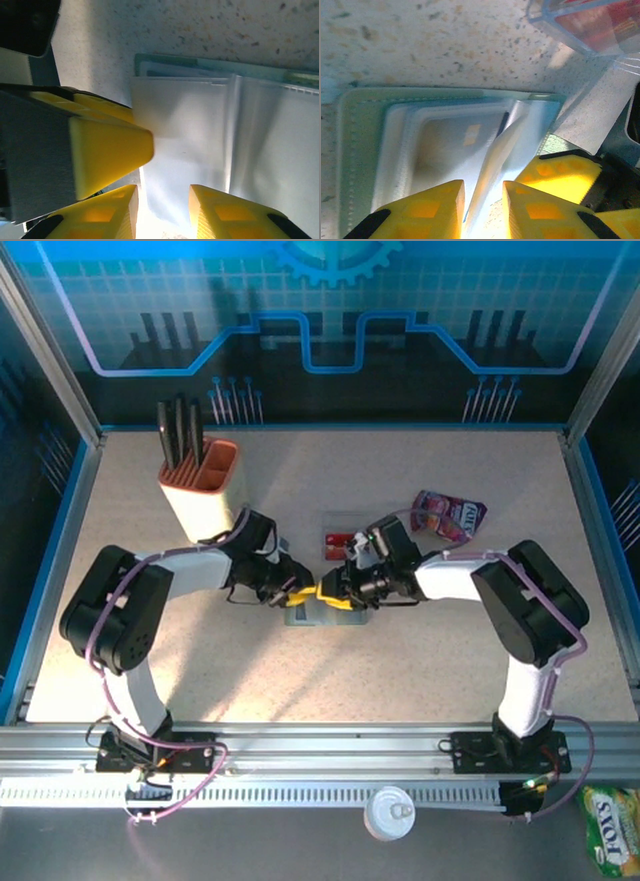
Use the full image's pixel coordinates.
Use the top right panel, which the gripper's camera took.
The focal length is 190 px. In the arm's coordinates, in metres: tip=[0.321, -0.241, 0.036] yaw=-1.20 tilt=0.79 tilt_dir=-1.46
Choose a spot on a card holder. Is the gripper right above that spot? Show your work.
Card holder: pixel (355, 149)
Where the gripper would land: (462, 171)
Offset right in the image ~ -0.036 m
Offset up in the image ~ 0.034 m
Image right, in the arm's axes = (cos(yaw), sin(yaw)) = (cos(-1.20), sin(-1.20)) = (0.362, -0.932)
Image up, in the arm's axes = (-sin(yaw), cos(yaw)) = (0.932, 0.362)
Move = offset right * image right + offset up * image up = -0.036 * (0.362, -0.932) + 0.034 * (0.932, 0.362) = (0.019, 0.046) m
Goal = tip + move = (0.321, -0.241) + (0.019, 0.046) = (0.340, -0.195) m
Length of the move = sqrt(0.019**2 + 0.046**2) = 0.050 m
Lined up (within 0.02 m)? 0.050 >= 0.02, so no
